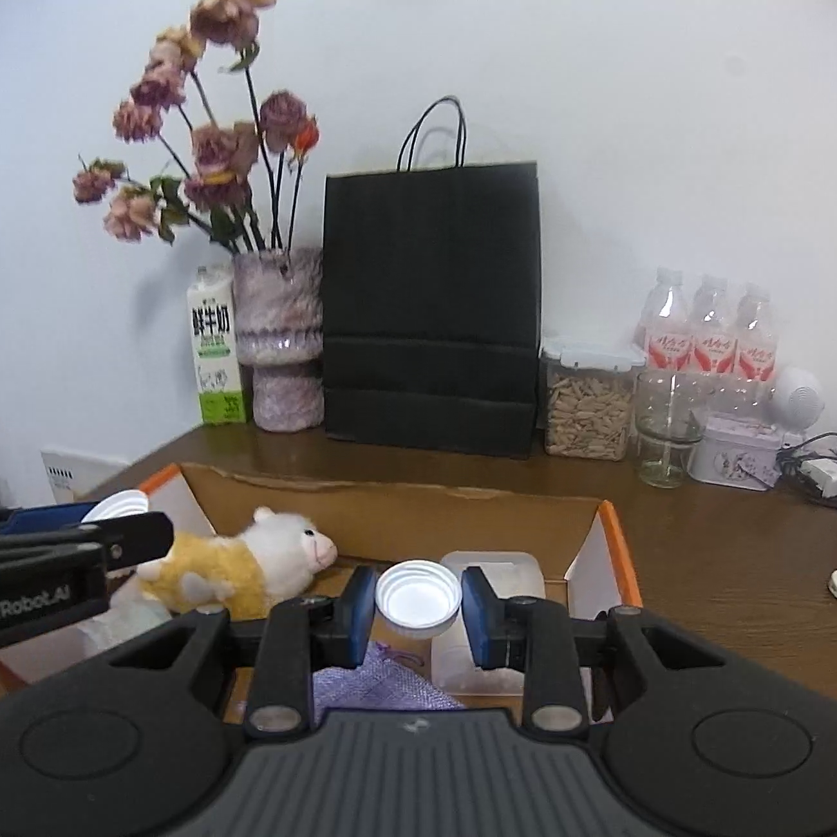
Question: Compute the norm of the vector from the small white cap near (415, 594) to the cardboard box near (379, 524). Use cm. A rough figure will do. Leave out the unit.
Answer: 21

Question: What's the grasp width for the small white cap near (415, 594) (cm)? A rough figure will do. Leave out the unit.
Answer: 2

